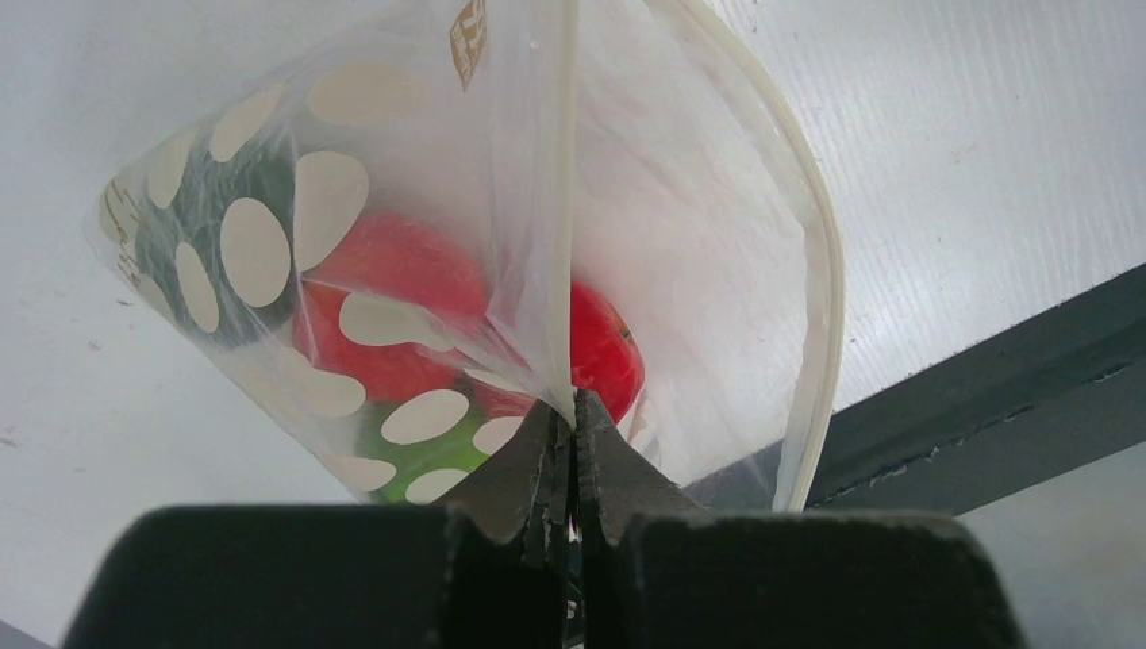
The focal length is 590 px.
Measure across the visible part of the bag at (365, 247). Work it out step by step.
Physical span ≈ 35.6 cm
Edge pixels: (96, 242), (839, 256)
Span in pixels = √((839 - 96)² + (256 - 242)²) = 743 px
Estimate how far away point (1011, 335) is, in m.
0.311
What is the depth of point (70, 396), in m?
0.320
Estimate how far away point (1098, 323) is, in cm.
30.7
